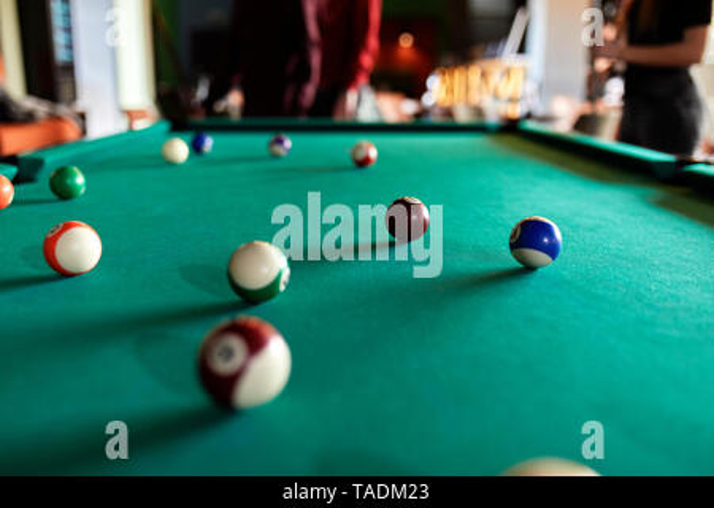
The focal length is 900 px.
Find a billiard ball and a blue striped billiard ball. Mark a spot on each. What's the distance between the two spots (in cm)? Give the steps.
Billiard ball: at (245, 362), depth ≈ 65.1 cm
Blue striped billiard ball: at (535, 242), depth ≈ 80.2 cm
Offset across the image ≈ 25.6 cm
Depth offset = 80.2 - 65.1 = 15.1 cm
Straight-line distance = sqrt(offset across the image^2 + depth offset^2) = sqrt(25.6^2 + 15.1^2) = 29.7 cm
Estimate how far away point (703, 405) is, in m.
0.658
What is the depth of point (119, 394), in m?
0.662
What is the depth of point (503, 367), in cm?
68.0
